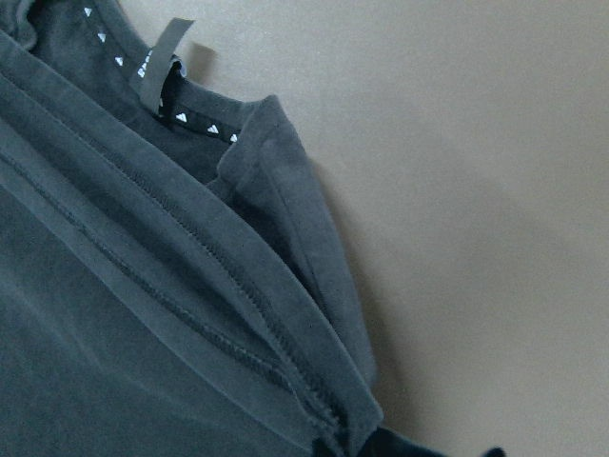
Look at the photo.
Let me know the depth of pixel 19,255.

25.1 cm

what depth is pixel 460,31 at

22.5 cm

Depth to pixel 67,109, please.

24.8 cm

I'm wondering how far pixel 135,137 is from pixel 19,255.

9.7 cm

